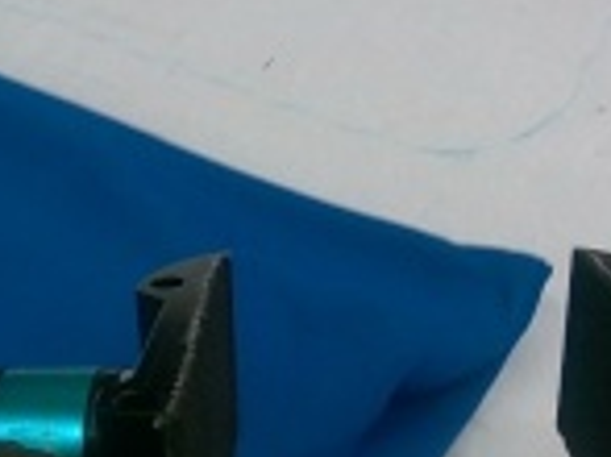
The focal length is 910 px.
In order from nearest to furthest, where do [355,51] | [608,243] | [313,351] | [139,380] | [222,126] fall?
1. [139,380]
2. [313,351]
3. [608,243]
4. [222,126]
5. [355,51]

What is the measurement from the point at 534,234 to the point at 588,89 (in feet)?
0.180

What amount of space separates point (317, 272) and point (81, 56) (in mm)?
106

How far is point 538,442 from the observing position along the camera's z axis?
0.167 meters

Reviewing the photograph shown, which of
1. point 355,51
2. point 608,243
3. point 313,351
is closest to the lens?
point 313,351

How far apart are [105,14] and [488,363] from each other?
155mm

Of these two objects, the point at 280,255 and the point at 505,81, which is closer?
the point at 280,255

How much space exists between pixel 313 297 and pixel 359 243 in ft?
0.061

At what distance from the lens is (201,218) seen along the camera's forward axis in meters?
0.198

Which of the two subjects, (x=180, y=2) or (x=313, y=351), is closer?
(x=313, y=351)

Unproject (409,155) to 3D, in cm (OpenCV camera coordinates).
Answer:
(2.5, -1.7, 22.2)

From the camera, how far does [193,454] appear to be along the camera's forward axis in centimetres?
8.0

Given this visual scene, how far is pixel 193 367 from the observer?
0.084 metres

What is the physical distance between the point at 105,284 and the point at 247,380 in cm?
4.0

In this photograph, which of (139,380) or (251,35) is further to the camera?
(251,35)

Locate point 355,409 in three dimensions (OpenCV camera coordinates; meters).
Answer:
(0.009, 0.033, 0.164)

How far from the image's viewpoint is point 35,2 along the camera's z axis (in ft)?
0.886

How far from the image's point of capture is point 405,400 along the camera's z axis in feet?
0.560

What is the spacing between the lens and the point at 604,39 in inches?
9.91

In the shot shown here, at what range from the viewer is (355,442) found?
0.162m

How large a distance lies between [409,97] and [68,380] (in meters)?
0.165

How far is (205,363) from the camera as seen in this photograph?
9.0 centimetres

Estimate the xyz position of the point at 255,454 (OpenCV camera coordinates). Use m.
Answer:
(-0.009, 0.040, 0.157)
